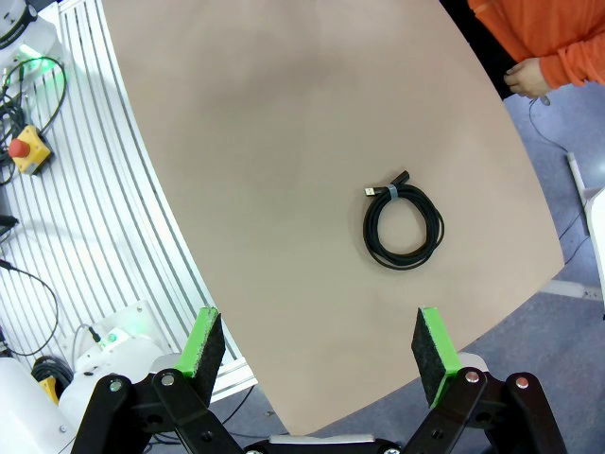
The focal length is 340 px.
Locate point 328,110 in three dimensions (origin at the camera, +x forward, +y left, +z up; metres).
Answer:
(0.498, -0.037, 0.185)

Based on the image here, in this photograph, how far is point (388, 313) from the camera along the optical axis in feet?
1.63

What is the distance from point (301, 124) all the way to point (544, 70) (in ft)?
1.77

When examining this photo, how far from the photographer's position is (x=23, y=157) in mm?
514

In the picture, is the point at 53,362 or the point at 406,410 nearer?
the point at 53,362

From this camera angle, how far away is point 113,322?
1.904 feet

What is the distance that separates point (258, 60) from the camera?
0.49 m

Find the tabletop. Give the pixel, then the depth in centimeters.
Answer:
(285,142), 49.0 centimeters

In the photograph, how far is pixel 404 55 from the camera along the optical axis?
0.52m

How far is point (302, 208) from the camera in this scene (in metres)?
0.49

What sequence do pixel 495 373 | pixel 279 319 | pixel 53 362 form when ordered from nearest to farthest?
pixel 279 319 < pixel 53 362 < pixel 495 373

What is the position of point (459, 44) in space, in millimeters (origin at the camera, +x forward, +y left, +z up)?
(528, -289, 350)

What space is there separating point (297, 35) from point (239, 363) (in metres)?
0.59

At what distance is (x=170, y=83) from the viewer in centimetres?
47.6

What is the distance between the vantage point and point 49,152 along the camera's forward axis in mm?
566

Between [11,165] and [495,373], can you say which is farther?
[495,373]

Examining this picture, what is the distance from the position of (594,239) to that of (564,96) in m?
1.59

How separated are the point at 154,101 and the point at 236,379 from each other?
51.6 cm
